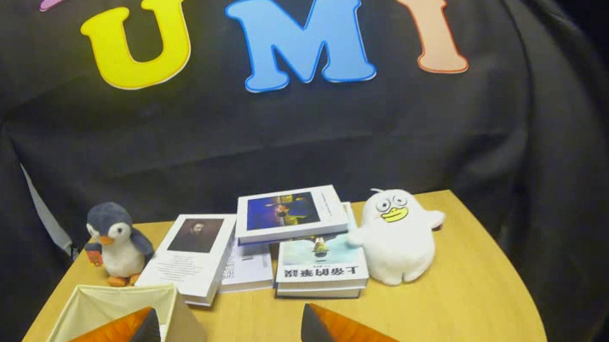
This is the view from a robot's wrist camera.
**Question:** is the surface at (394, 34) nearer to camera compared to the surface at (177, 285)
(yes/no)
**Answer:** No

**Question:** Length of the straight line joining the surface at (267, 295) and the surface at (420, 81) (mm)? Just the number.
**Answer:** 760

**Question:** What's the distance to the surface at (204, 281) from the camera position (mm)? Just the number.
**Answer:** 464

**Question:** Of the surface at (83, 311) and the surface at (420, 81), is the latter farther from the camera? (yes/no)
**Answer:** Yes

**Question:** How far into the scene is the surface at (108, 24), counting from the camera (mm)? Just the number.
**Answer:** 545

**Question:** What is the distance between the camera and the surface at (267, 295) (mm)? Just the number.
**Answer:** 503

